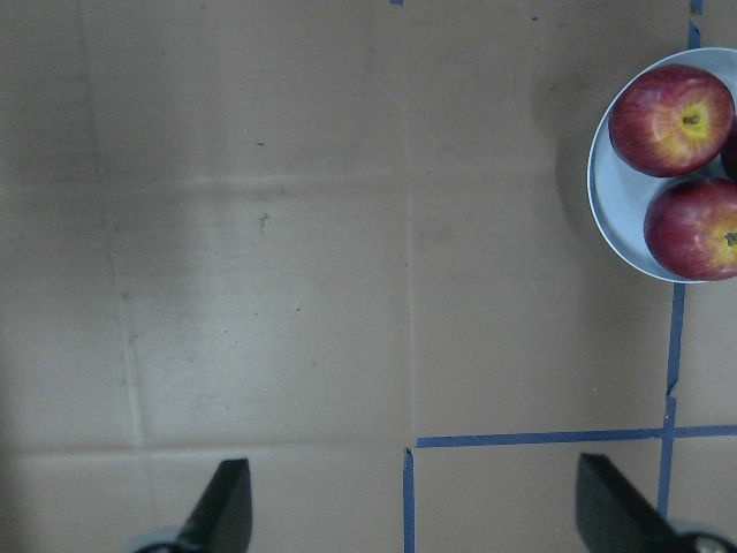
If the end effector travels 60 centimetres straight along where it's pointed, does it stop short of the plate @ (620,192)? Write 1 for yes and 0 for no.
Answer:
0
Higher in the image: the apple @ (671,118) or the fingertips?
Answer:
The apple @ (671,118)
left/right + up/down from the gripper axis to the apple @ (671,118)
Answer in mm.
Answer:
192 millimetres to the right / 142 millimetres up
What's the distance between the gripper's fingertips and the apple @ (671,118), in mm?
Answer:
About 325 millimetres
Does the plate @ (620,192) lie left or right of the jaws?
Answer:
Right
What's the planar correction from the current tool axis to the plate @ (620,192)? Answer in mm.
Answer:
189 millimetres to the right / 95 millimetres up
